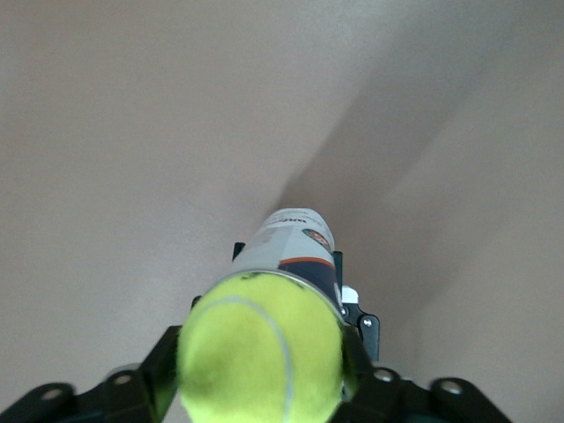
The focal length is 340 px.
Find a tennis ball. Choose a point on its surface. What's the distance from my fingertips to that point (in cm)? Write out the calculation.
Where the fingertips would meet: pixel (261, 337), depth ≈ 16.4 cm
Tennis ball: pixel (259, 359), depth ≈ 11.2 cm
Forward = object depth - fingertip depth = 11.2 - 16.4 = -5.2 cm
Right of the fingertips ≈ 0.3 cm
Down from the fingertips ≈ -1.1 cm
Total distance = √(forward² + right² + down²) = √((-5.2)² + 0.3² + (-1.1)²) = 5.3 cm
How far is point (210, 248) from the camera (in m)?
0.374
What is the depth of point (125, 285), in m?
0.397
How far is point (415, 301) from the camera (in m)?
0.372
